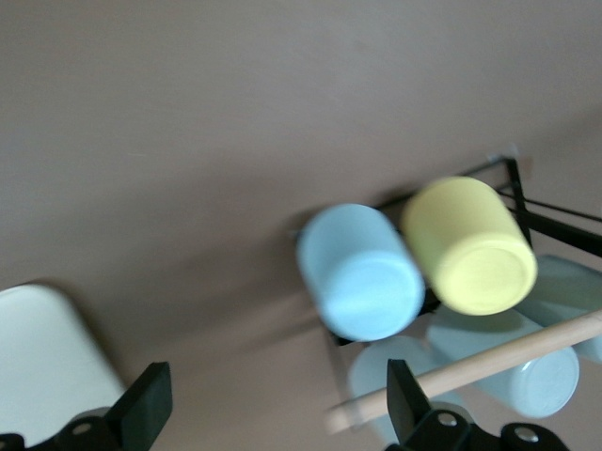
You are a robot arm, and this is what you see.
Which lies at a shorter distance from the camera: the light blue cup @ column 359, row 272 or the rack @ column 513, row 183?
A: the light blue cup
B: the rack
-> A
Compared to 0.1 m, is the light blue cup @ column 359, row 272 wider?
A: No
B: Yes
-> A
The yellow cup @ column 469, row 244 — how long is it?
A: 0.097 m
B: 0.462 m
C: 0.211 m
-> A
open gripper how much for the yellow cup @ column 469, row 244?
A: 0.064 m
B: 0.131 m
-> A
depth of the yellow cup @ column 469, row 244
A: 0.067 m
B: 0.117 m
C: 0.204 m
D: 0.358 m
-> C
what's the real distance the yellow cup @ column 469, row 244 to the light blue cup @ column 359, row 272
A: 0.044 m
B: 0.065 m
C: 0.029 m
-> B
